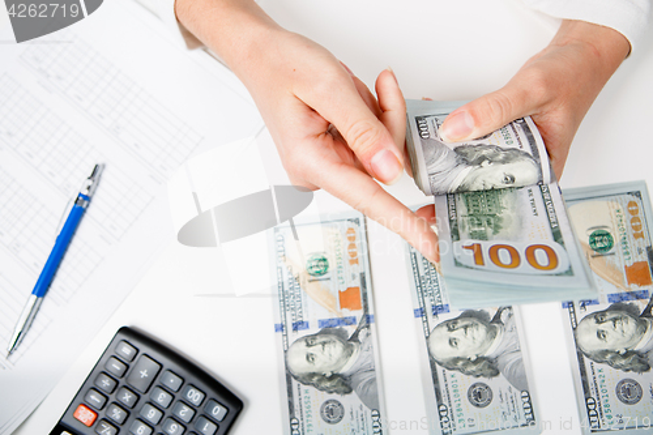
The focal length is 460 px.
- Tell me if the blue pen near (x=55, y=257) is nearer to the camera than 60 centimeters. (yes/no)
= yes
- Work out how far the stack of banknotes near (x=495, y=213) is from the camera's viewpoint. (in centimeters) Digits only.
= 27.4
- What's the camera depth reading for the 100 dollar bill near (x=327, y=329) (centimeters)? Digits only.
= 30.9
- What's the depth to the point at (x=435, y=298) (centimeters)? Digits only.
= 30.7
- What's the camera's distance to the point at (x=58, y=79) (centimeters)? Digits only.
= 33.5
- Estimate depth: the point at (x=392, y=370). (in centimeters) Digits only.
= 29.9
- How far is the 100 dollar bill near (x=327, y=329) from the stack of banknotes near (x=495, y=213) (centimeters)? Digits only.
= 13.1
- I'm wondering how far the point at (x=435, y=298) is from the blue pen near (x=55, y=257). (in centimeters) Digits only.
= 25.1
